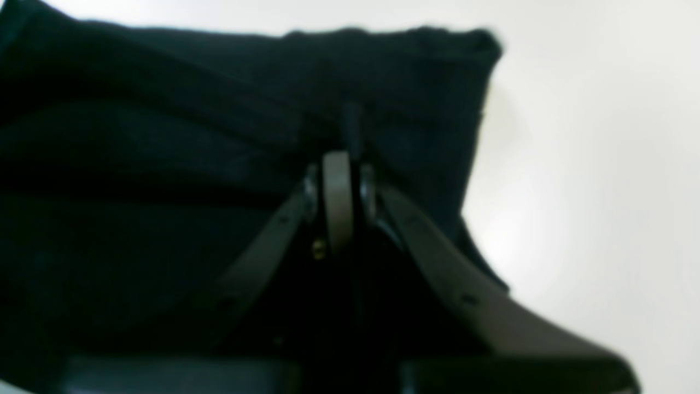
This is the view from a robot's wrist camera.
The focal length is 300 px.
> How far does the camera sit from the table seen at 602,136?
15.0 centimeters
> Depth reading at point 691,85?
15.8 centimeters
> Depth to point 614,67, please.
15.2 centimeters
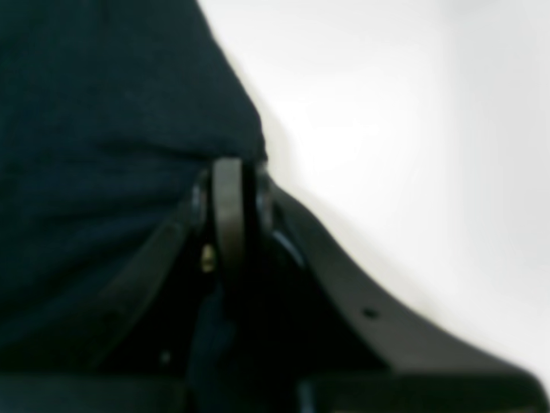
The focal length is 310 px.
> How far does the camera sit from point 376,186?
11.7 centimeters
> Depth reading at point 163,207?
12.1 centimeters
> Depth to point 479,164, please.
11.7 centimeters
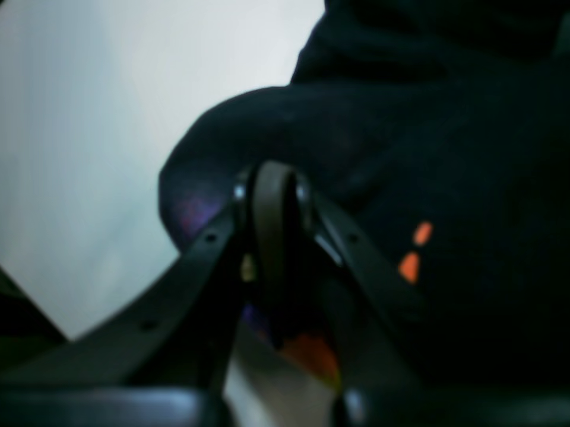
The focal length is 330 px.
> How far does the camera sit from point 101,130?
25.0 centimeters
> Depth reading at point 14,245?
23.6 centimeters
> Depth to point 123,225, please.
20.7 centimeters
